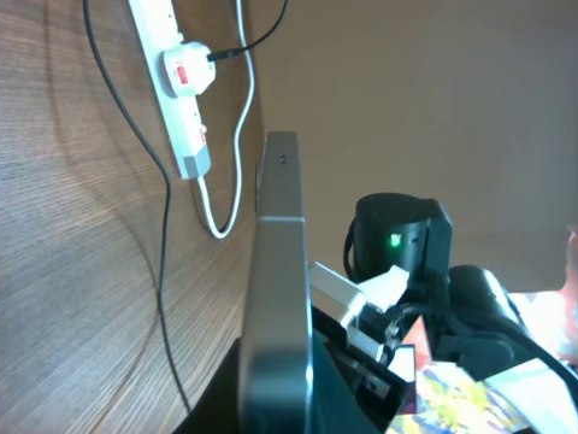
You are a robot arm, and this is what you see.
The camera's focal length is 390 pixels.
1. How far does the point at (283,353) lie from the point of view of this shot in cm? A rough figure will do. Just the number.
6
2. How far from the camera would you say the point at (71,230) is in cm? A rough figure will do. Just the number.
29
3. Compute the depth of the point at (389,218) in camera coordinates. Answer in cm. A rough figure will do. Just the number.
29
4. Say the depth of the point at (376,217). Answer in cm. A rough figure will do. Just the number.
29
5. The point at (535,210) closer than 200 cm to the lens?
Yes.
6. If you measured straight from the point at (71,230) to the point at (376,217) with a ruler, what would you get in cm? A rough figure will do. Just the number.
23
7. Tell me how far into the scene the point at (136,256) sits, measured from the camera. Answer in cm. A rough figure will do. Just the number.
37
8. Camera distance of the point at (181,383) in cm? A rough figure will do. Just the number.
44
